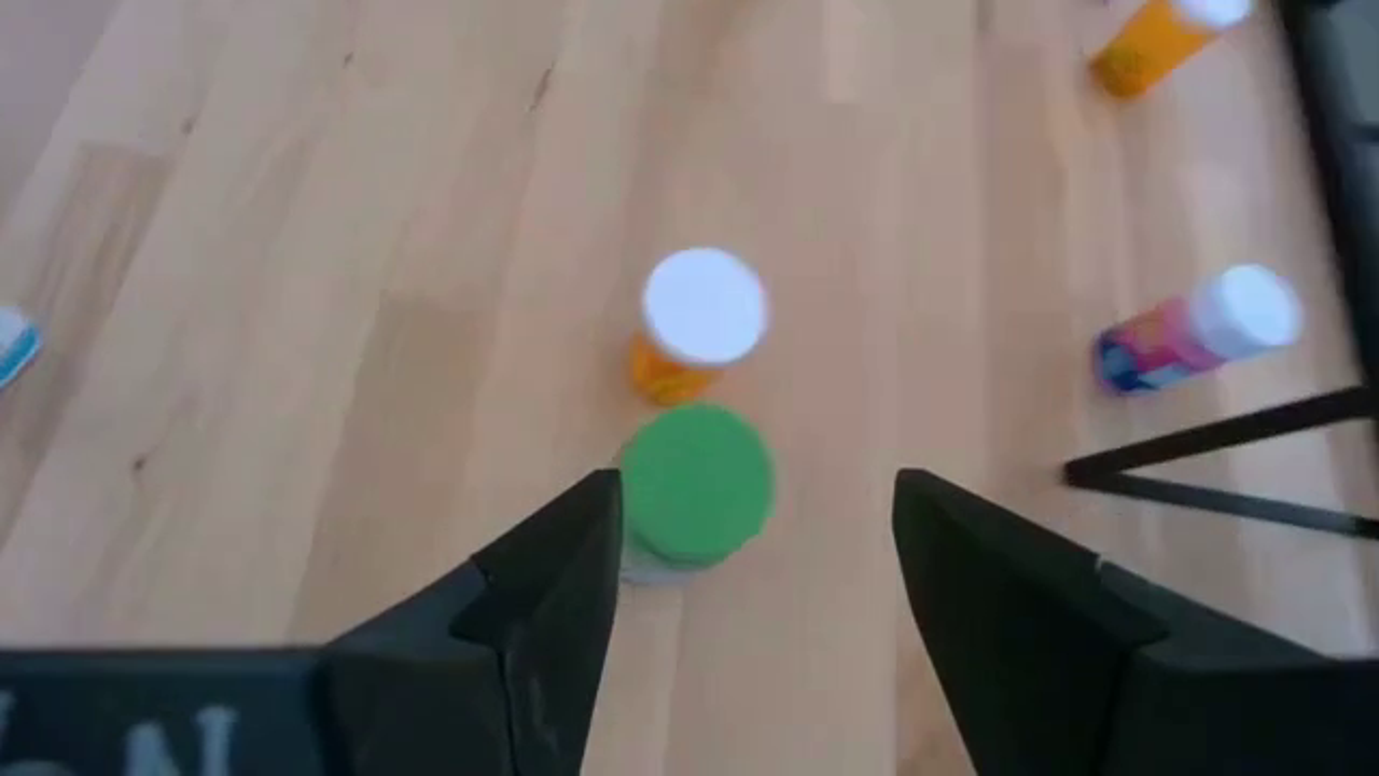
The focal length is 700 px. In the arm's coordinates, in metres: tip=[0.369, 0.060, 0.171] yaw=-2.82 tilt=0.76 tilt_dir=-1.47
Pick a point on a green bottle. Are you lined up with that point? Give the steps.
Green bottle: at (694, 490)
Going straight down, the gripper lands at: (661, 566)
Gap right in the image ≈ 0.008 m
Gap up in the image ≈ 0.021 m
Image right, in the arm's axes = (cos(yaw), sin(yaw)) = (cos(-2.82), sin(-2.82)) = (-0.949, -0.316)
Image up, in the arm's axes = (-sin(yaw), cos(yaw)) = (0.316, -0.949)
Move = gap right · image right + gap up · image up = 0.008 · (-0.949, -0.316) + 0.021 · (0.316, -0.949) = (-0.001, -0.022) m
Goal = tip + move = (0.369, 0.060) + (-0.001, -0.022) = (0.368, 0.038) m
Distance to move = √((-0.001)² + (-0.022)²) = 0.022 m
Lined up (within 0.02 m)? 0.022 ≥ 0.02, so no
